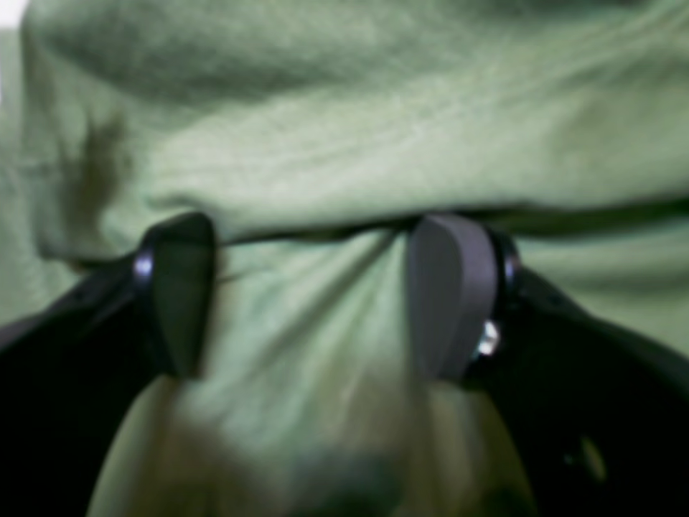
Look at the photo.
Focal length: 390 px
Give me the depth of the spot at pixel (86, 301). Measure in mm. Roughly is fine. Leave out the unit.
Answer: 69
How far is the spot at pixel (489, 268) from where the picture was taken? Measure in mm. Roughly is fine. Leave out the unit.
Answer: 77
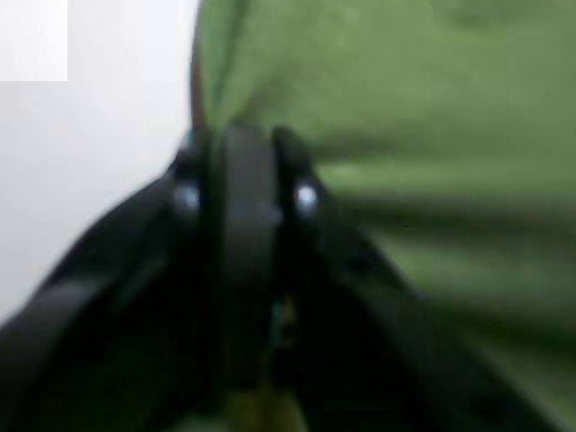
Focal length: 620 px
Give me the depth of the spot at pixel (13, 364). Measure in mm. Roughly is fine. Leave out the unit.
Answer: 63
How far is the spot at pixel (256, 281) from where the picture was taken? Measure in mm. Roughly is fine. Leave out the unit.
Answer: 99
